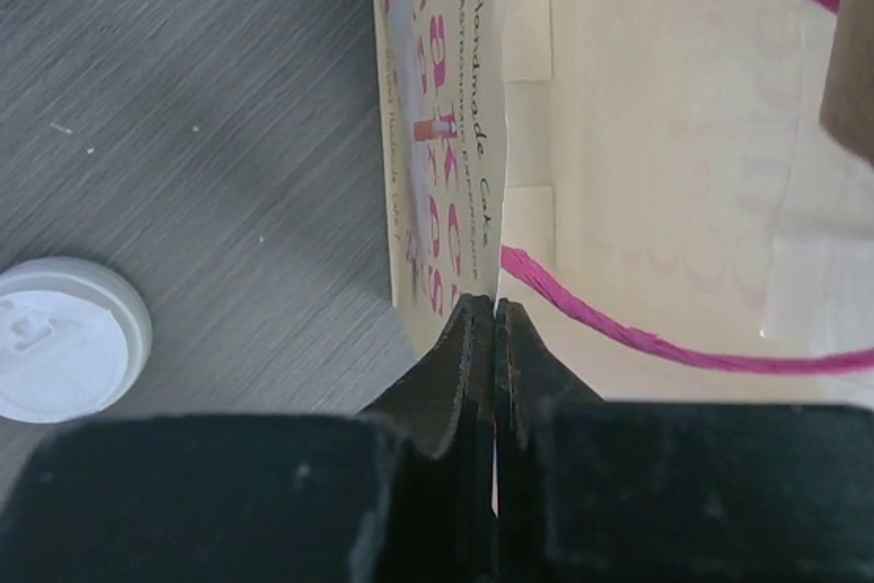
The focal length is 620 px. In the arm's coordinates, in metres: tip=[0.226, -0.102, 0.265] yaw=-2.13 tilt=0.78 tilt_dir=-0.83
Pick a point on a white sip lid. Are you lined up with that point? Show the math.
White sip lid: at (74, 322)
Going straight down, the gripper lands at: (395, 211)
Offset right in the picture ~ -0.171 m
Offset up in the picture ~ -0.051 m
Picture right, in the arm's axes = (cos(yaw), sin(yaw)) = (cos(-2.13), sin(-2.13)) = (-0.531, -0.848)
Picture up, in the arm's axes = (-sin(yaw), cos(yaw)) = (0.848, -0.531)
Move = offset right * picture right + offset up * picture up = -0.171 * (-0.531, -0.848) + (-0.051) * (0.848, -0.531) = (0.048, 0.172) m
Target = tip + move = (0.226, -0.102) + (0.048, 0.172) = (0.274, 0.070) m
Length of the move = sqrt(0.048**2 + 0.172**2) = 0.179 m
Lined up (within 0.02 m)? 0.179 >= 0.02, so no
